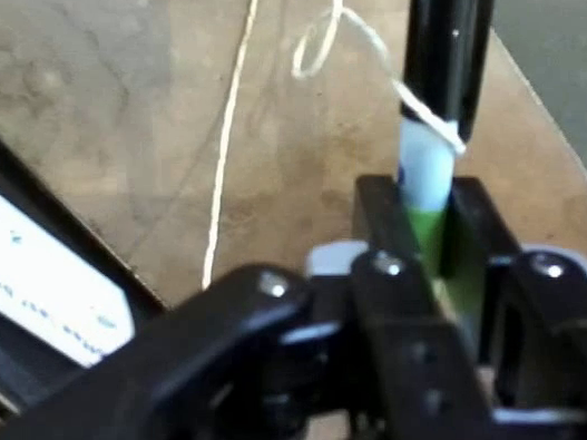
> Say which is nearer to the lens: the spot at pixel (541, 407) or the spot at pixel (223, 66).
The spot at pixel (541, 407).
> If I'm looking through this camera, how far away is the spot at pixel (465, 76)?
Around 155 millimetres.
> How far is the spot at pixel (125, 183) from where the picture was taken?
Around 307 millimetres.
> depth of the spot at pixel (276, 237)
Around 323 millimetres.
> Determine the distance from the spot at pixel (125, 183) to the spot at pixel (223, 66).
Around 59 millimetres.
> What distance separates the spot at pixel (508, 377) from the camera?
Around 134 millimetres.
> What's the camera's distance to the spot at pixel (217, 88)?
Around 294 millimetres.
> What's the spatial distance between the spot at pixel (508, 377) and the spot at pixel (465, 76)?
Around 56 millimetres.
